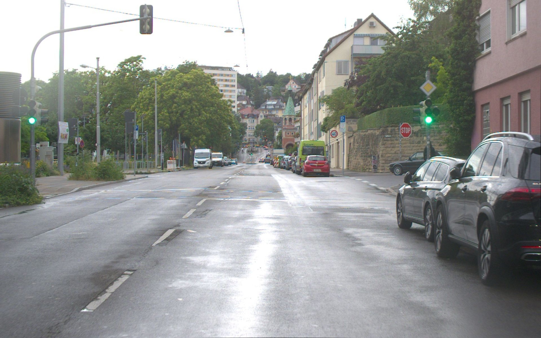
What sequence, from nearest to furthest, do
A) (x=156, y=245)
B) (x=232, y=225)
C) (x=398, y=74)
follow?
(x=156, y=245)
(x=232, y=225)
(x=398, y=74)

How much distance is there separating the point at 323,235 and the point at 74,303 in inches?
326

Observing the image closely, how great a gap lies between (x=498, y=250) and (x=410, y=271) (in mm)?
1823

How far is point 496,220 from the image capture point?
11303 millimetres

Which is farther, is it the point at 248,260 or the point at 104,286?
the point at 248,260

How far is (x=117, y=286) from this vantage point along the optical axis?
35.0 feet

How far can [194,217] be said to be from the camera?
2114cm

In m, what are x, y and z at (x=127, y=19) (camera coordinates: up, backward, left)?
(4.86, -32.40, 4.73)

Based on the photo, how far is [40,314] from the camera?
888cm

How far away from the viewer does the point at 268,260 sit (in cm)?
1305

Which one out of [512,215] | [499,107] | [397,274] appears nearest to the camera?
[512,215]

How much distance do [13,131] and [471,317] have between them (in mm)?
44020

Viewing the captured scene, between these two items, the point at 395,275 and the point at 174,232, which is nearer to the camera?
the point at 395,275

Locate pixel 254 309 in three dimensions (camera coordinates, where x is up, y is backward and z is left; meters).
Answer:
(-1.36, -9.18, 0.13)

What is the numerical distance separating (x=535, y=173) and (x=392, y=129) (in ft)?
169

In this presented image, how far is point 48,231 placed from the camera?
1799 cm

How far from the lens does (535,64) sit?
27.5 metres

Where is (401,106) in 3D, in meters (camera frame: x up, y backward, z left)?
(4.47, -73.07, -10.08)

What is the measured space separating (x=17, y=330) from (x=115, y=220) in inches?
487

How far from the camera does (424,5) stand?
79.8m

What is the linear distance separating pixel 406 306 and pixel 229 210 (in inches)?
557

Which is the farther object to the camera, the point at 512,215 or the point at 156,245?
the point at 156,245

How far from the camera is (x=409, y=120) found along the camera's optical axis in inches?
2403
